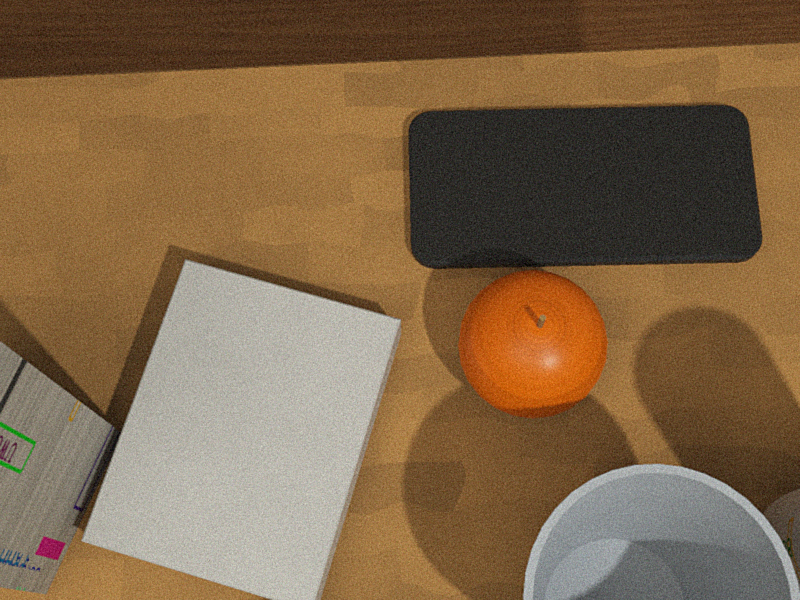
Quick one: depth of the phone at pixel (x=582, y=187) in inches? Number only. 19.9
What's the camera's distance to the surface at (x=151, y=450) in inches? Number only. 17.9
is the box at pixel (x=246, y=434) further away than 7.9 inches from cam
True or false? True
I want to know how far the surface at (x=39, y=354) is from the camera. Report lengths in inches. Number only. 19.4
Would you say the surface at (x=628, y=42) is behind the surface at (x=468, y=530), depth-wise, from the camera's view? True or false? True
